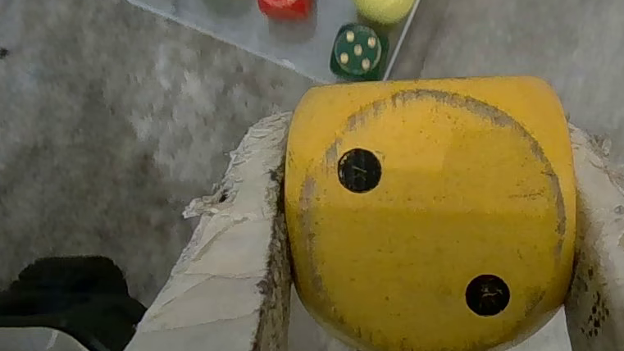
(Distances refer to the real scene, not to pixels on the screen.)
measured distance the spot at (247,4) to the spot at (45,305): 34.8 cm
the spot at (45,305) distance from lens: 38.2 cm
the spot at (61,53)–the spot at (578,93) distance: 56.1 cm
the spot at (255,98) distance from the spot at (462,34): 23.1 cm
the spot at (450,4) depth from viewpoint: 53.8 cm
depth reading for the spot at (578,93): 51.8 cm
the spot at (255,98) observed depth: 57.5 cm
